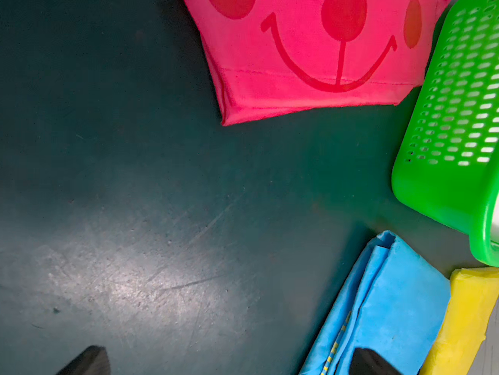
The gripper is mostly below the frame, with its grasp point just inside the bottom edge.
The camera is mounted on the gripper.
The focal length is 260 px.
claw alignment to the cloth at <298, 53>: right: 5 centimetres; up: 10 centimetres
the cloth at <298, 53> distance to camera: 17 centimetres
